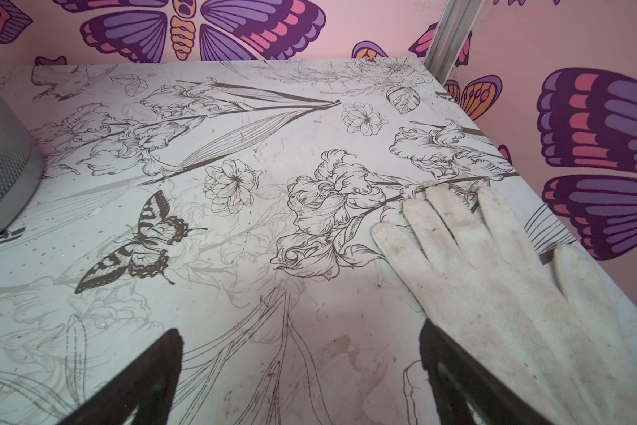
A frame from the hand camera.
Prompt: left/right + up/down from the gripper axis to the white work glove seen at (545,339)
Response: 15.6 cm right, then 5.5 cm down

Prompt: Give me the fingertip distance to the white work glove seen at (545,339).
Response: 17.1 cm

